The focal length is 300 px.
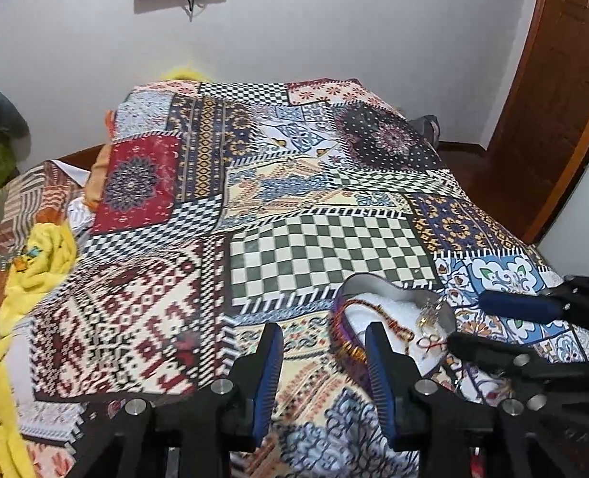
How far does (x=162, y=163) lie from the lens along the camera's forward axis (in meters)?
0.49

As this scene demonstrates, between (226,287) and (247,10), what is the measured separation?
1.31 metres

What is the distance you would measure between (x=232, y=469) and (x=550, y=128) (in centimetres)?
205.1

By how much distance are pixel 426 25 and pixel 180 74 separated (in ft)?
4.28

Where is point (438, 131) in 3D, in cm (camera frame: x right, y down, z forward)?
(79.7, -62.3, 144.2)

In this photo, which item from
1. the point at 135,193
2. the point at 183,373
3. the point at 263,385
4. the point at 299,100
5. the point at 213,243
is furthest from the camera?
the point at 299,100

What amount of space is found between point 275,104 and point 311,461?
745 mm

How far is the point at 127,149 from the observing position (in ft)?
1.63

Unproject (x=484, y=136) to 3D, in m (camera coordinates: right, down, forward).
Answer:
(1.427, -0.824, 1.813)

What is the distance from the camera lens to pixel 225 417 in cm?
6.7

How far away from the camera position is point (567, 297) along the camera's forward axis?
118mm

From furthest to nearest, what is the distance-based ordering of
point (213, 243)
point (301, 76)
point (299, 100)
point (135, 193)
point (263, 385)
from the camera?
point (301, 76) > point (299, 100) > point (135, 193) > point (213, 243) > point (263, 385)

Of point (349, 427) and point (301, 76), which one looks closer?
point (349, 427)

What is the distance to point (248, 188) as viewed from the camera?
465mm

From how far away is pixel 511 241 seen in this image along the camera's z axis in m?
0.33

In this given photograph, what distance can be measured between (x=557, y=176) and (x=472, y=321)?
65.94 inches

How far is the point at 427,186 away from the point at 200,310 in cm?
36.7

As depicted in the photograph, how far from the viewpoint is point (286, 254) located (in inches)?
10.80

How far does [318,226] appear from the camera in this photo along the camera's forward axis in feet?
1.00

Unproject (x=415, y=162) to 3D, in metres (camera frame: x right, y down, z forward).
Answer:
(0.278, -0.183, 0.629)

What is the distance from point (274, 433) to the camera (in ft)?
0.53

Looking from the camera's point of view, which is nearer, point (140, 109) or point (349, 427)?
point (349, 427)

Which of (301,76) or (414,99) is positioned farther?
(414,99)
